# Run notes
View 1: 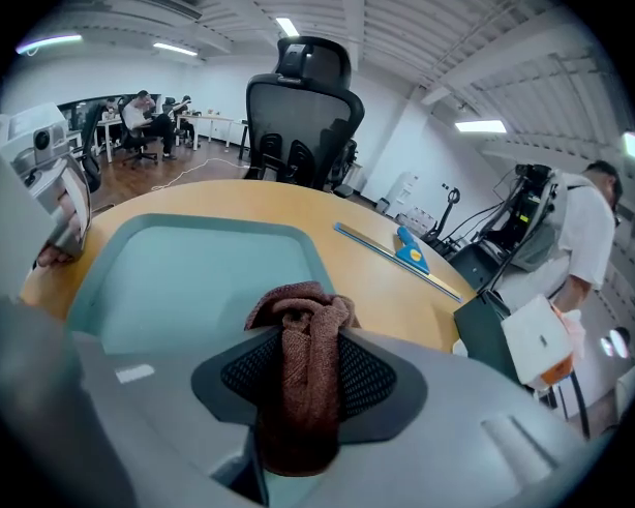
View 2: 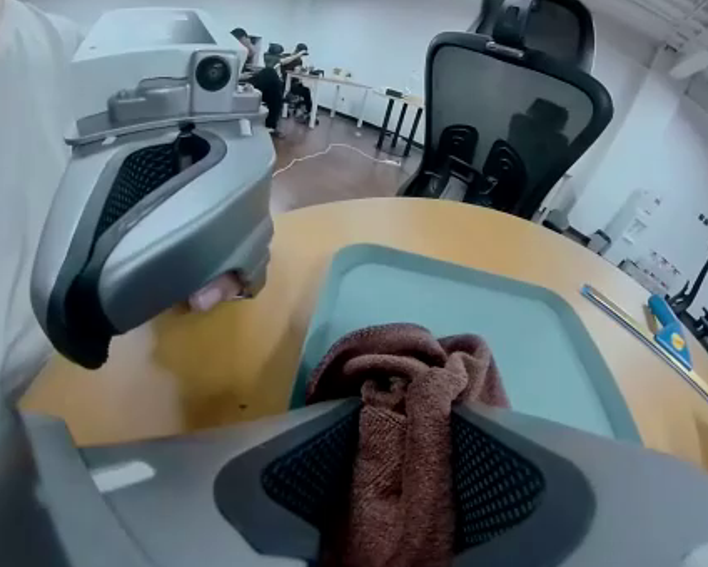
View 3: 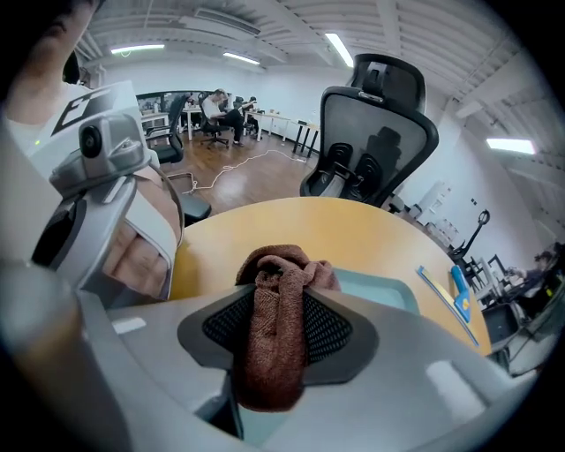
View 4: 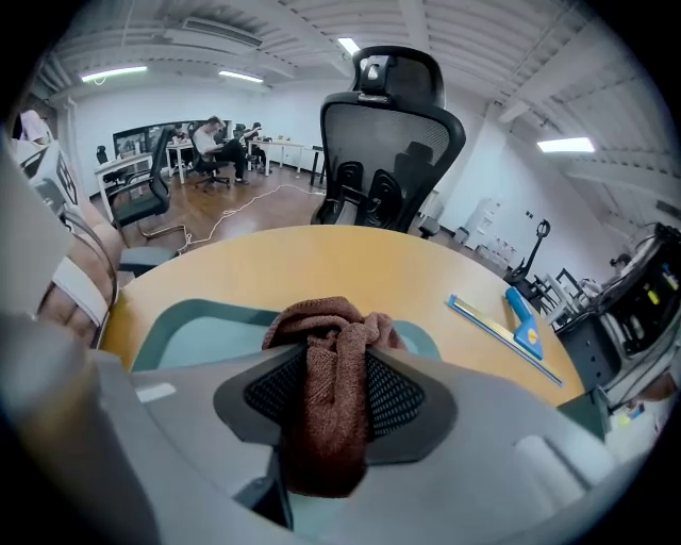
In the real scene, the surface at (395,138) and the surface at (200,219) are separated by 2111 mm, point to point.
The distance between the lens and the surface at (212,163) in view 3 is 1950 mm.
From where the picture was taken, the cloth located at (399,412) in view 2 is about 98 mm away.
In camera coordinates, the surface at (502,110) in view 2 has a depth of 500 mm.
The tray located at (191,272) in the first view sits 126 mm from the camera.
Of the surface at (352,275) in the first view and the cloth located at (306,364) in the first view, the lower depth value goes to the cloth located at (306,364) in the first view.
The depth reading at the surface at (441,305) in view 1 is 249 mm.
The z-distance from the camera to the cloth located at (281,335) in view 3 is 77 mm.
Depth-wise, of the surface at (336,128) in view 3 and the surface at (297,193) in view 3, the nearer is the surface at (336,128) in view 3.
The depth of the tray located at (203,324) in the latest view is 108 mm.
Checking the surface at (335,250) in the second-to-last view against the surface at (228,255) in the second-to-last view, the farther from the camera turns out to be the surface at (335,250) in the second-to-last view.
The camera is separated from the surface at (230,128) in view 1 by 3046 mm.
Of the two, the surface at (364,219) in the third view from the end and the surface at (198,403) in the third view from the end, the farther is the surface at (364,219) in the third view from the end.
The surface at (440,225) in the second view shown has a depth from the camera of 298 mm.
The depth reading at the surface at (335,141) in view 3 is 579 mm.
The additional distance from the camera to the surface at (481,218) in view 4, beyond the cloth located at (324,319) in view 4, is 2376 mm.
